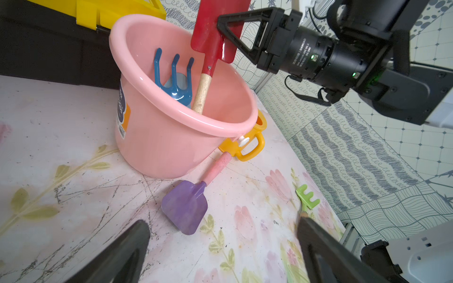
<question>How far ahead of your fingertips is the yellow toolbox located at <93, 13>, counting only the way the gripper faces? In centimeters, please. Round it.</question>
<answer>21 cm</answer>
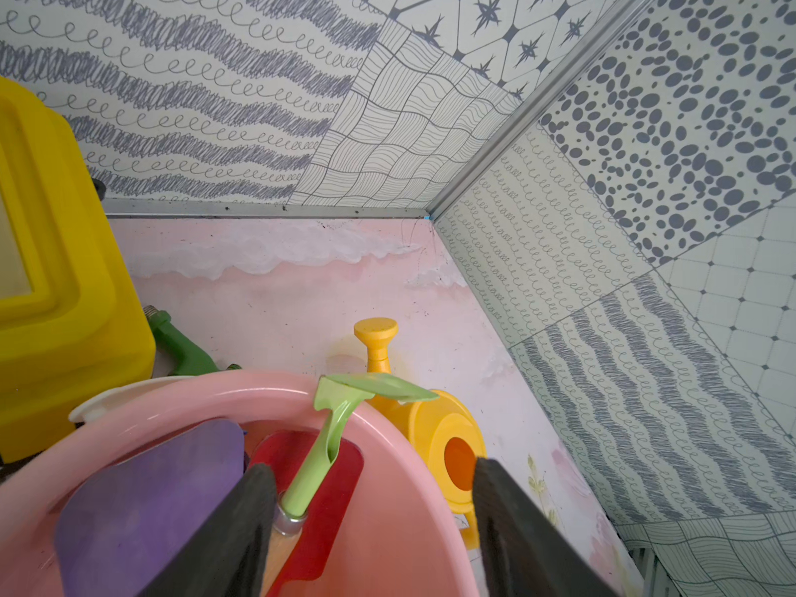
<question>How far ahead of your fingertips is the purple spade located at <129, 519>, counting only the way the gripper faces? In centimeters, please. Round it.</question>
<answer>2 cm</answer>
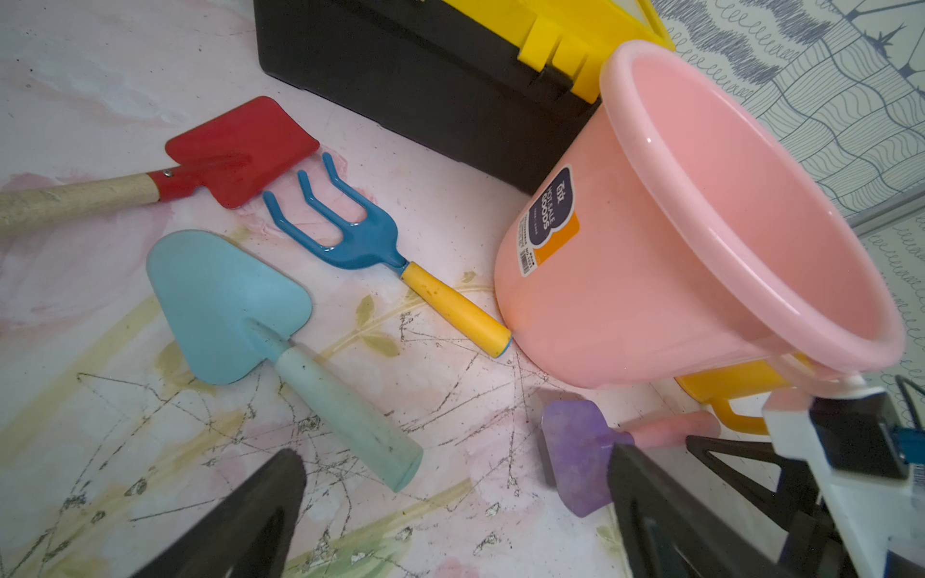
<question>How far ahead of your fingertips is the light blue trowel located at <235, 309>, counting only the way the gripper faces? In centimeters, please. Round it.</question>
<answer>12 cm</answer>
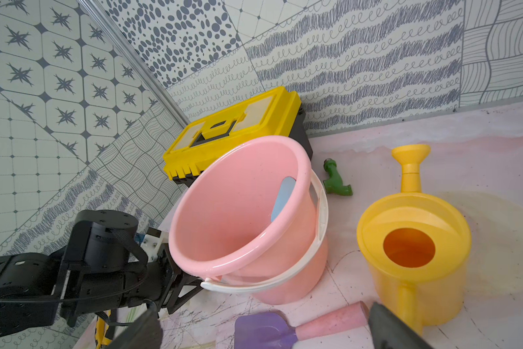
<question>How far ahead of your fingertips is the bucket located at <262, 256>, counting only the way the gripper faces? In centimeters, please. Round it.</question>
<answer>12 cm</answer>
